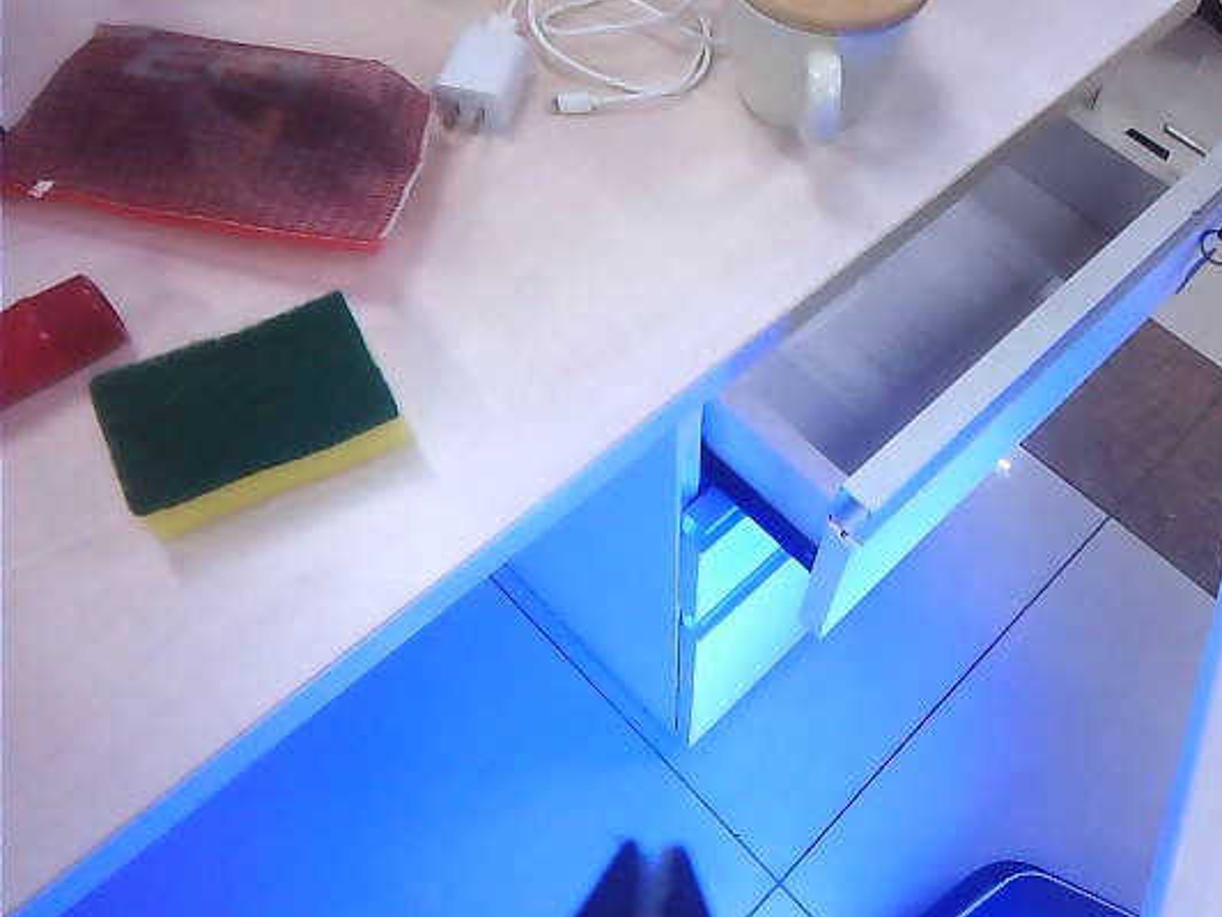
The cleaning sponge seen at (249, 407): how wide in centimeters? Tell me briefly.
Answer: The cleaning sponge seen at (249, 407): about 6.9cm.
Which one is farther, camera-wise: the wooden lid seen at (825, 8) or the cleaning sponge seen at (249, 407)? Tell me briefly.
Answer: The wooden lid is farther.
